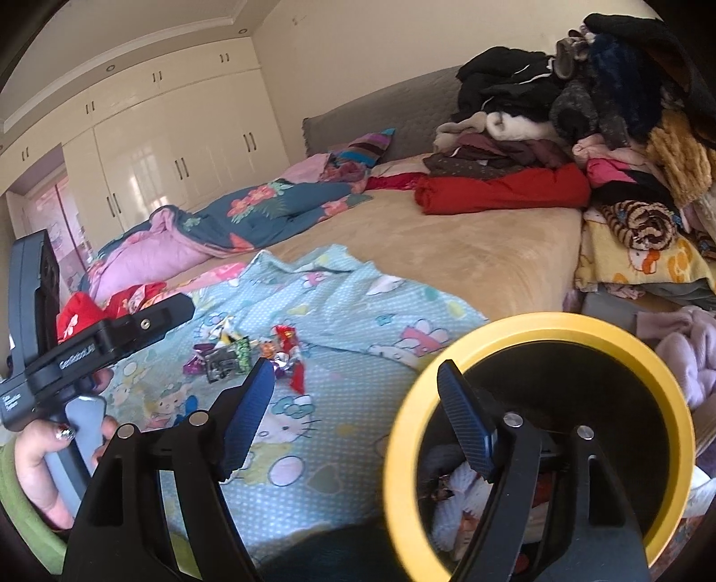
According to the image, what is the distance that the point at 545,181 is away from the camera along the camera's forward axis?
54.8 cm

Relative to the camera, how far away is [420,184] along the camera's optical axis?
2.618ft

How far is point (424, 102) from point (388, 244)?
3.839 ft

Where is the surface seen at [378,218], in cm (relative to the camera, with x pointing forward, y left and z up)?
(84.9, -7.1, 24.0)

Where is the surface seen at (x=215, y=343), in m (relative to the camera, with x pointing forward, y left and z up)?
(0.411, 0.235, -0.082)

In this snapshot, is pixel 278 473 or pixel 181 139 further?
pixel 181 139

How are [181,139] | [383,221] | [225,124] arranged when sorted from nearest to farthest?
[383,221], [181,139], [225,124]

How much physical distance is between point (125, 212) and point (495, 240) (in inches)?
116.07

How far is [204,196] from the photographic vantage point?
2.394 meters

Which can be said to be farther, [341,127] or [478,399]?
[341,127]

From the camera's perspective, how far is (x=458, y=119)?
0.792 m

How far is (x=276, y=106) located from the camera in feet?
8.186

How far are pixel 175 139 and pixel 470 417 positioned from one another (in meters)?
3.116

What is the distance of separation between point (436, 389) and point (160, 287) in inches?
29.59

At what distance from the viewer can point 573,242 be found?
0.510 meters

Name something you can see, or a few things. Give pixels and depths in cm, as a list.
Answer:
- yellow-rimmed bin (533, 323): 21.9 cm

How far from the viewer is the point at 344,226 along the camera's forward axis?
2.839 feet

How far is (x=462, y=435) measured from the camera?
0.081m
